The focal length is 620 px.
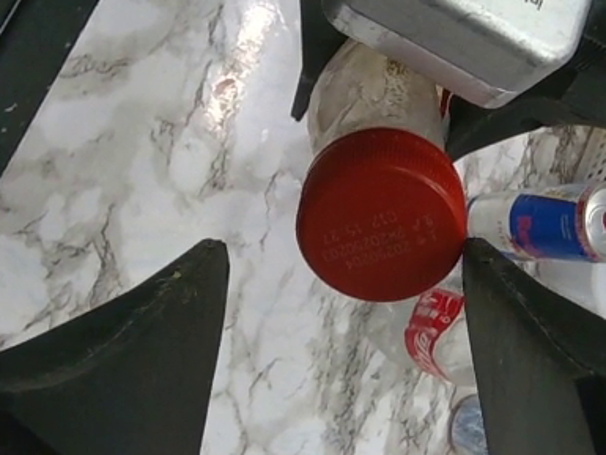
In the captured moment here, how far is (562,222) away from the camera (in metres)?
0.375

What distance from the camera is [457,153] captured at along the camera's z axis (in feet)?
0.771

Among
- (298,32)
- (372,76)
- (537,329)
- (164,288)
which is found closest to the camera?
(537,329)

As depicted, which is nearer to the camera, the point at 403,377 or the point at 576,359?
the point at 576,359

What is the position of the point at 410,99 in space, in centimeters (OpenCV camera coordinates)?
(3.1, -3.7, 17.6)

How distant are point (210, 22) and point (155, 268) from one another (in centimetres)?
16.5

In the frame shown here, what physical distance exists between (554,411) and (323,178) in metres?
0.078

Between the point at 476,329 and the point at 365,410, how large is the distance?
344 millimetres

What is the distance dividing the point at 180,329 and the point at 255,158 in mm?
314

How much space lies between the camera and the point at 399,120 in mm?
170

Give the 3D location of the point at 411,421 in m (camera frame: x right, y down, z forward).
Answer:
(0.081, 0.142, 0.464)

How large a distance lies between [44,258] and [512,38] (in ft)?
1.106

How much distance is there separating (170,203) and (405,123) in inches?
10.07

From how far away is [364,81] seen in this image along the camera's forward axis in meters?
0.180

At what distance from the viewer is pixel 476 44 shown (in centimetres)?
9.8

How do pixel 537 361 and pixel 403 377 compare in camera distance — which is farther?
pixel 403 377

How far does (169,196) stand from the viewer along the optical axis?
40.0cm

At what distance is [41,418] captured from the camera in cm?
7.0

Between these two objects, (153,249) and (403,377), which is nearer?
(153,249)

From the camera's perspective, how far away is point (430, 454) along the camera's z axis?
47.0 cm

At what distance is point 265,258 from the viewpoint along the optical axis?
42.4cm

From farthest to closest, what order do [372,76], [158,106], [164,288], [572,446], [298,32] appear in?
[298,32]
[158,106]
[372,76]
[164,288]
[572,446]

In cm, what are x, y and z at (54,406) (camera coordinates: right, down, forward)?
(-2.7, 2.0, 7.3)
